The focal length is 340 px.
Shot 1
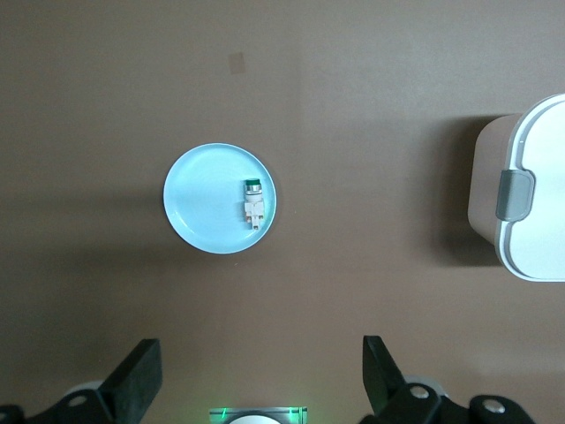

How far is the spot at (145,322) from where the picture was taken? 63.3 cm
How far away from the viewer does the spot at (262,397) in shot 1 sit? 67.3 cm
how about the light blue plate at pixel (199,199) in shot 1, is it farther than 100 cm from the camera No
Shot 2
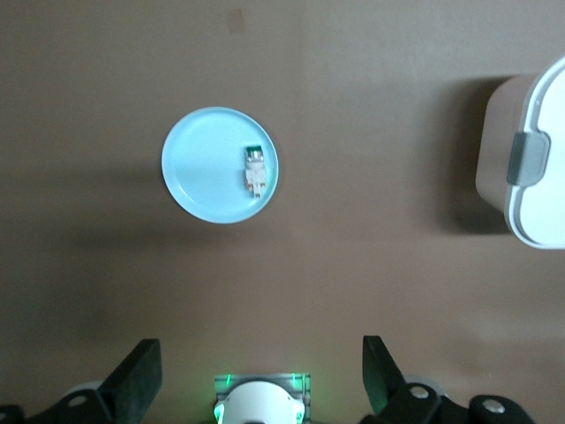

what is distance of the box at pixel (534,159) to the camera 40.1 cm
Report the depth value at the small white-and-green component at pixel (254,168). 52.6 cm
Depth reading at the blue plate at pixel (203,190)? 56.6 cm
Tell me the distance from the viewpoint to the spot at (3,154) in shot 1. 55.9 cm
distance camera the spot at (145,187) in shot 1 57.2 cm
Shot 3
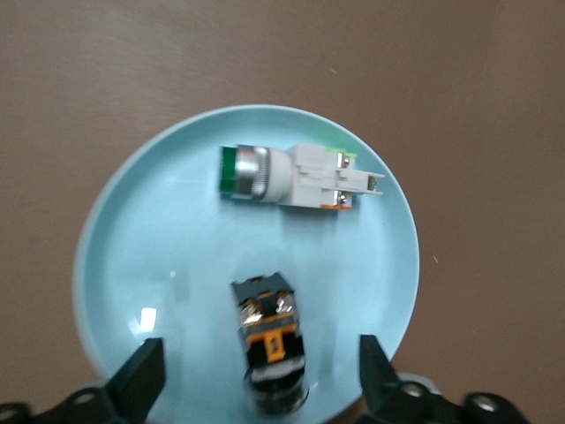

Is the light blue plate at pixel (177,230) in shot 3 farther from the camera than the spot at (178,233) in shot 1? No
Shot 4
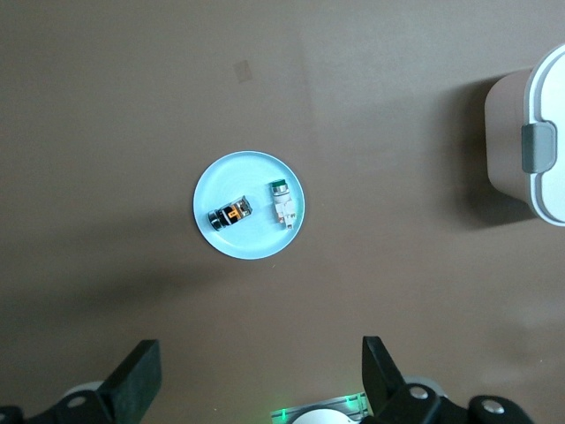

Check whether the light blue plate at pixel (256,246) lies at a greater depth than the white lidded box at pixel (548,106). Yes
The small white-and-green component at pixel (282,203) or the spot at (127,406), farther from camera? The small white-and-green component at pixel (282,203)
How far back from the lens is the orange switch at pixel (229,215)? 55.4 cm
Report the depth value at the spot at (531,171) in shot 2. 40.6 cm
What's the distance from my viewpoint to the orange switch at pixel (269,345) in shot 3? 16.9 cm
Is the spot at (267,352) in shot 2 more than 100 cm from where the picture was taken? No
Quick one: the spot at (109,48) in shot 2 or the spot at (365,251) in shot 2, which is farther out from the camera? The spot at (365,251) in shot 2
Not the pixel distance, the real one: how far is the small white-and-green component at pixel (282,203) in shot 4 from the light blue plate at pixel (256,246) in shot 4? 9.9 cm
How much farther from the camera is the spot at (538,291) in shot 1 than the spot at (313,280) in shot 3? 41.2 cm
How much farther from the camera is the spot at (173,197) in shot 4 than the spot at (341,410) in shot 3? 37.6 cm
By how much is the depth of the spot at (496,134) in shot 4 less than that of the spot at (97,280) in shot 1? 8.2 cm
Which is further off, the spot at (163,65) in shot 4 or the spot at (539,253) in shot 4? The spot at (539,253) in shot 4
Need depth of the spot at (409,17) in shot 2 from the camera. 48.9 cm
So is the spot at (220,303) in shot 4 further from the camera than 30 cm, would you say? Yes
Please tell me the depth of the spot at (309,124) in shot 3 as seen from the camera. 18.4 cm
